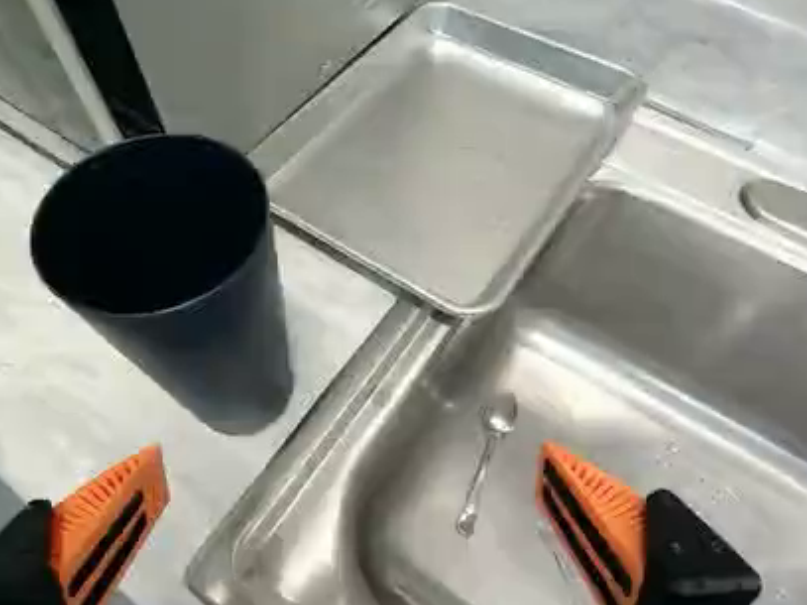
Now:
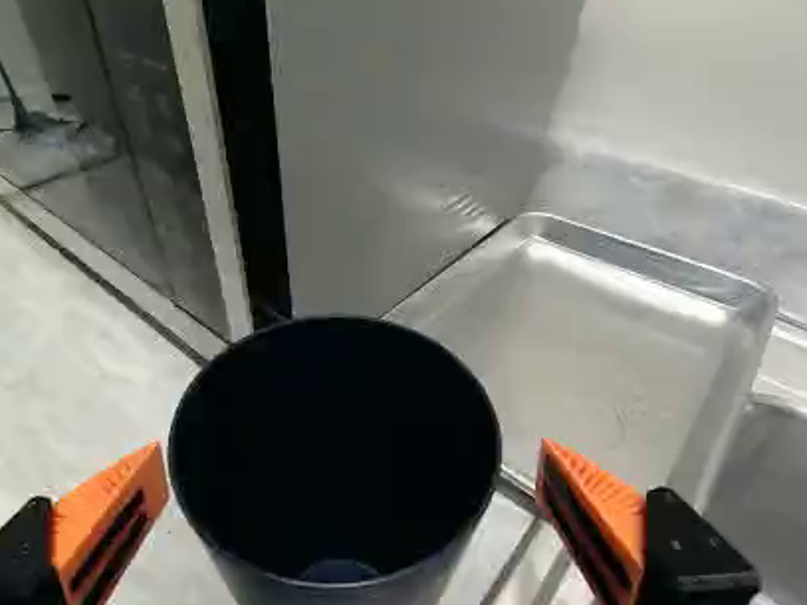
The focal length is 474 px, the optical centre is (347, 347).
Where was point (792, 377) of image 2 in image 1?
[637, 162]
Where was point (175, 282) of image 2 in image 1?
[55, 114]
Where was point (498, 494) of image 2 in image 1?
[363, 278]
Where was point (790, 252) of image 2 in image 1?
[667, 35]
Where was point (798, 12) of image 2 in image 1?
out of view
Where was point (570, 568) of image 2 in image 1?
[419, 330]
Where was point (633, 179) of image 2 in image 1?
out of view
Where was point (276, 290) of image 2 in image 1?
[140, 114]
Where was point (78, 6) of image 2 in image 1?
out of view
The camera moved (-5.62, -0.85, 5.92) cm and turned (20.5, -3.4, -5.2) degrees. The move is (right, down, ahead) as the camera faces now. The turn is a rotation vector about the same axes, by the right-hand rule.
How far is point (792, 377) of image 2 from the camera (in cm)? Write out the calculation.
Match in image 1: (637, 162)
Lens distortion: small
With the camera's turn undone = (637, 162) rotated by (-20.5, 3.4, 5.2) degrees = (666, 364)
Shift in x = 666 − 792 = -126 px
Pixels from centre = 666 − 347 = 319 px
Depth = (focal length × move right − pixels from centre × move ahead) ÷ shift = (474 × (-5.62) − 319 × 5.92) ÷ (-126) = (-2663.88 − 1888.48) ÷ (-126) = -4552.36 ÷ (-126) = 36.1 cm
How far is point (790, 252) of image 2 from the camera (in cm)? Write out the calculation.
Match in image 1: (667, 35)
Lens distortion: small
With the camera's turn undone = (667, 35) rotated by (-20.5, 3.4, 5.2) degrees = (678, 258)
Shift in x = 678 − 790 = -112 px
Pixels from centre = 678 − 347 = 331 px
Depth = (focal length × move right − pixels from centre × move ahead) ÷ shift = (474 × (-5.62) − 331 × 5.92) ÷ (-112) = (-2663.88 − 1959.52) ÷ (-112) = -4623.4 ÷ (-112) = 41.3 cm
